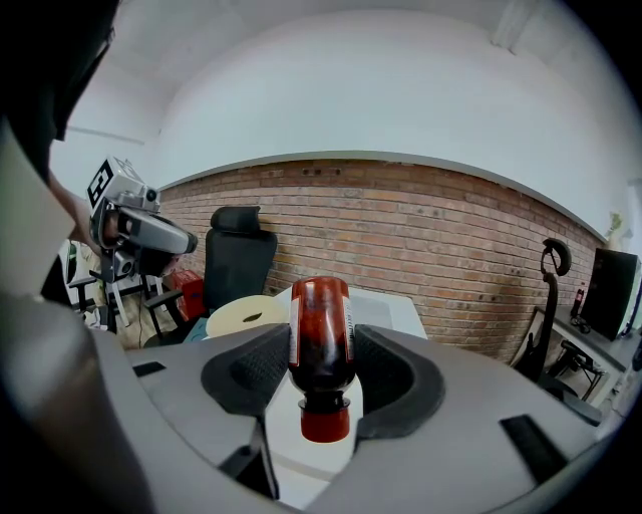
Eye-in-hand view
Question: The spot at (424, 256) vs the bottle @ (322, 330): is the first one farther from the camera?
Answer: yes

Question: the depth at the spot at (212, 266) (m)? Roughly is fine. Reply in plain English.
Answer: The spot at (212, 266) sits about 0.86m away.

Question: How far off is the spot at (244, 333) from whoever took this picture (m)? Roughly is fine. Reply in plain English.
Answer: That's 0.07m.

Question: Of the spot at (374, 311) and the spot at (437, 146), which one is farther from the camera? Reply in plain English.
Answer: The spot at (437, 146) lies farther out.

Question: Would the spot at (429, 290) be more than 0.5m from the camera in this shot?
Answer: yes

